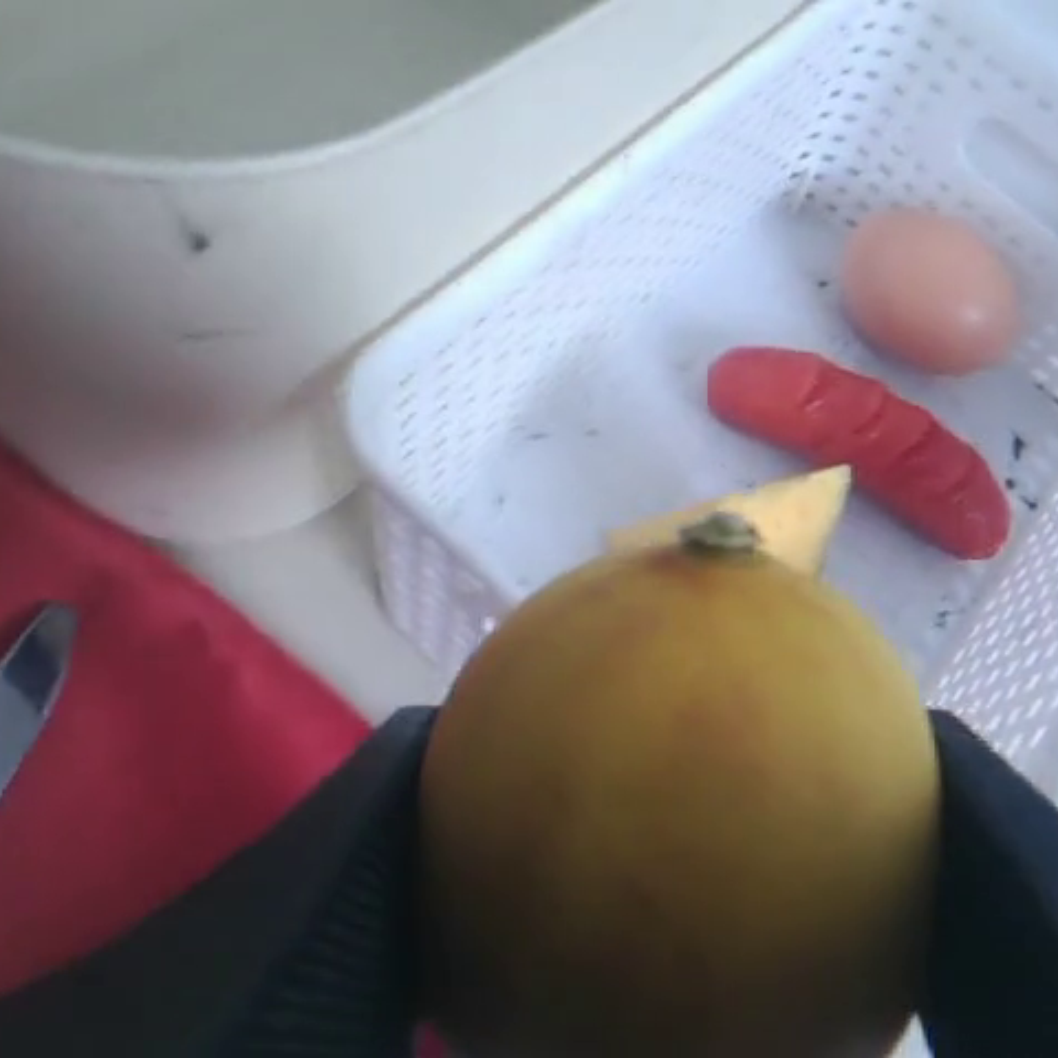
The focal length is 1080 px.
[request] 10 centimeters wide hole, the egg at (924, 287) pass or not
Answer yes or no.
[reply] Yes.
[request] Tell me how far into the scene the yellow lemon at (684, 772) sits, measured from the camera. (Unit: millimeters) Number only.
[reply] 86
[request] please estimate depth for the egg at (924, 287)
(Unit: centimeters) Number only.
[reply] 31.4
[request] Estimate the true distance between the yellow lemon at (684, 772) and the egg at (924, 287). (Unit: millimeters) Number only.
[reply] 252
